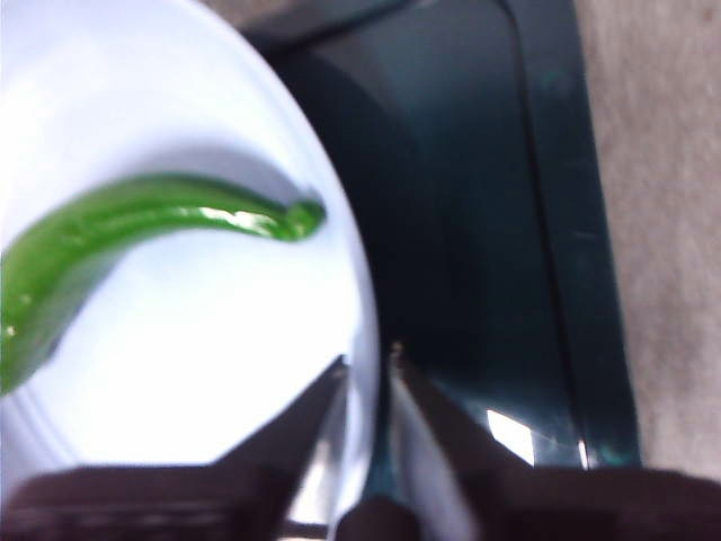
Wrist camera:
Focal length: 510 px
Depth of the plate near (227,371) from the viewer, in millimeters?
159 mm
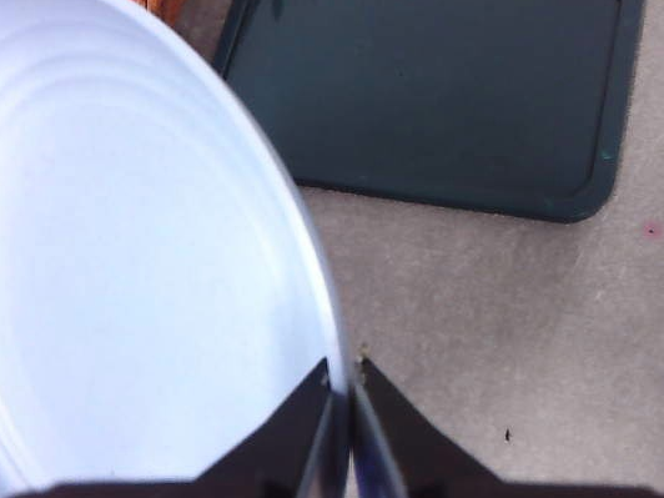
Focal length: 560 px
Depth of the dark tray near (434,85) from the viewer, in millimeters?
362 mm
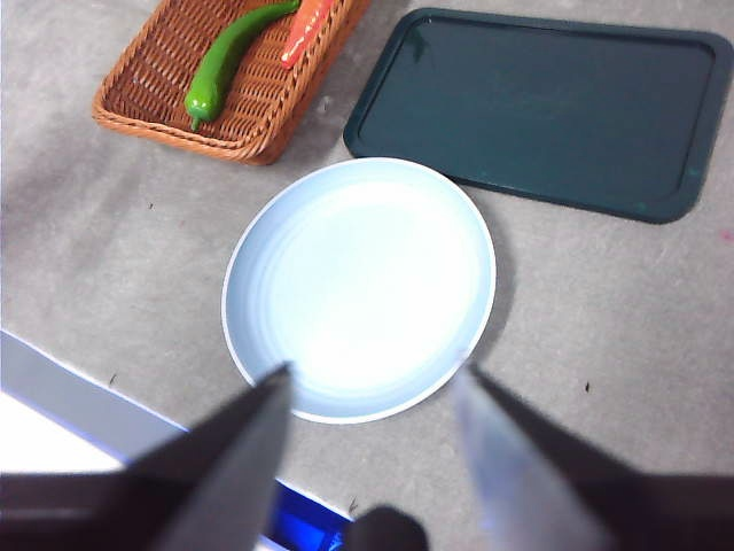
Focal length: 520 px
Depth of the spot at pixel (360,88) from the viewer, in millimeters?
463 mm
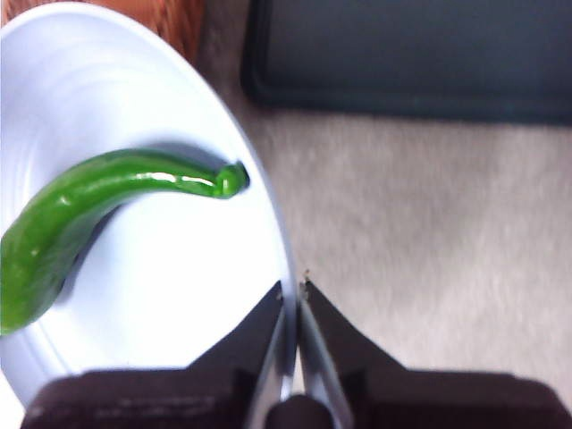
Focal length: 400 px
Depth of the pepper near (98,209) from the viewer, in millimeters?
168 mm
